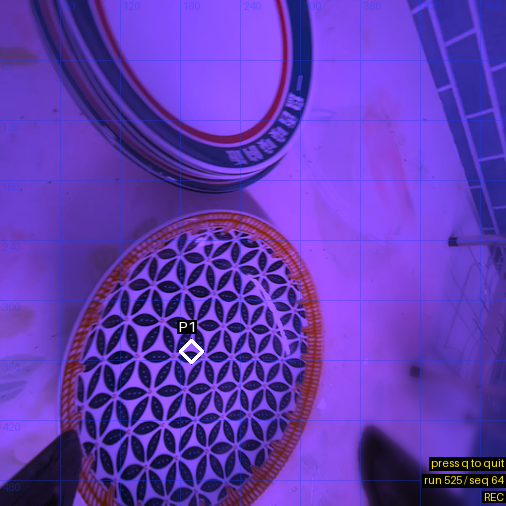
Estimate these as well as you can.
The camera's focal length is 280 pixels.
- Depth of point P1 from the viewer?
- 212 millimetres
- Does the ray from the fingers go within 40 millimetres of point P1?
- no
